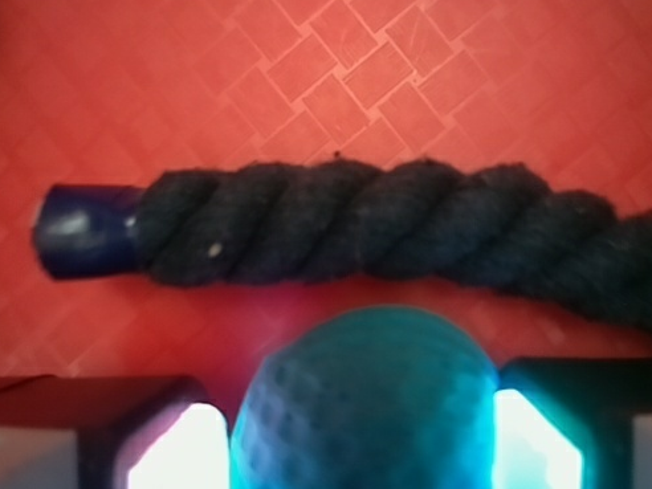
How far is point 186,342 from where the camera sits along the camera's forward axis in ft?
0.26

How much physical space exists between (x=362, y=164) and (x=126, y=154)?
0.04 m

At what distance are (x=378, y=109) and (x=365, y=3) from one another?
18mm

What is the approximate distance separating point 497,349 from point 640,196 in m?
0.04

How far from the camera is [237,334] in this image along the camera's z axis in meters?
0.08

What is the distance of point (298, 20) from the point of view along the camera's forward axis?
0.07 meters

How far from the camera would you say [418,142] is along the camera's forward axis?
0.246ft

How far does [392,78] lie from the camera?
0.07 metres

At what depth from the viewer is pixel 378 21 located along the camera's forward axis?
7.4cm

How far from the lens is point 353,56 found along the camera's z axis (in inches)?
2.92

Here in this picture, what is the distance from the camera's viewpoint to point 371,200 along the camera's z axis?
0.07m

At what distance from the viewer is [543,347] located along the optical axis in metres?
0.08

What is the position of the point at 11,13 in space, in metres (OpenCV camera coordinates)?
(-0.059, -0.043, 0.076)

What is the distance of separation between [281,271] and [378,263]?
0.050 ft

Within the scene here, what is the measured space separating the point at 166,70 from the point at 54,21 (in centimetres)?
2.4

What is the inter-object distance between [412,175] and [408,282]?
0.066 feet

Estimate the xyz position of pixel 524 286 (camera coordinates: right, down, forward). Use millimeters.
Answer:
(32, 7, 70)

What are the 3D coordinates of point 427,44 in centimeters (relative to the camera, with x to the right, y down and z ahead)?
(1.7, -3.4, 7.4)
